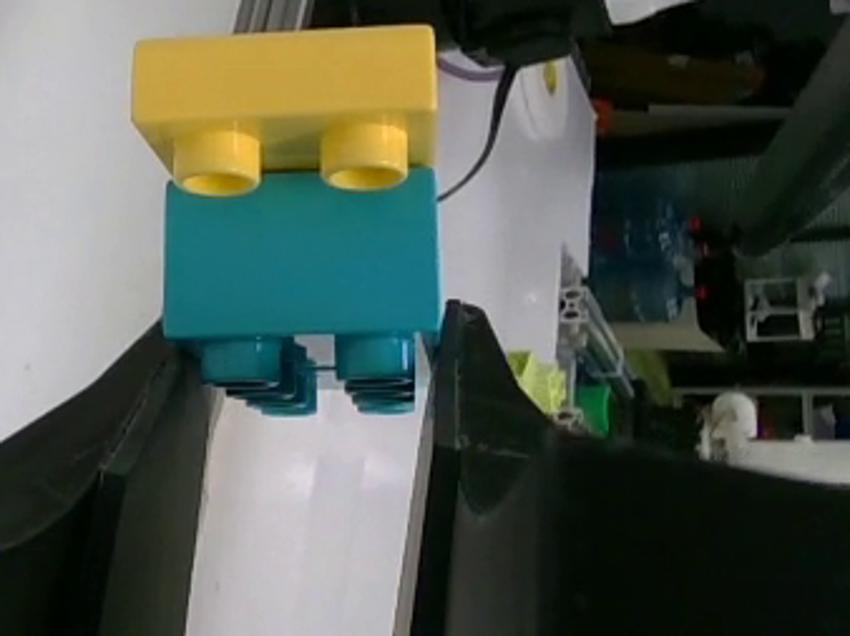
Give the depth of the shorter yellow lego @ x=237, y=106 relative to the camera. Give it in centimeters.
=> 10.3 cm.
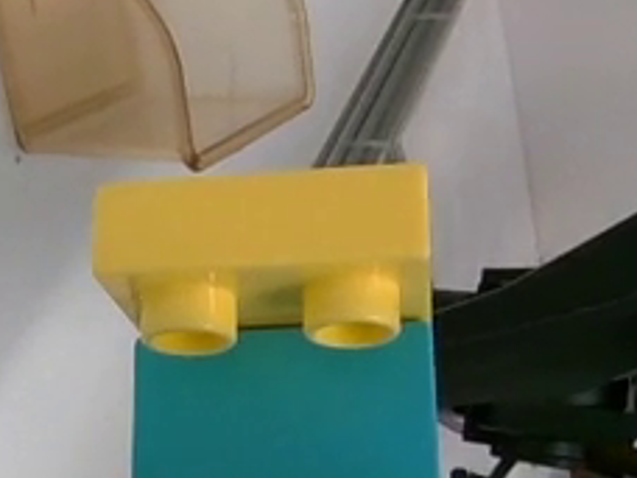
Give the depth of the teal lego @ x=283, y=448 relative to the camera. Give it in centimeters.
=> 12.1 cm.
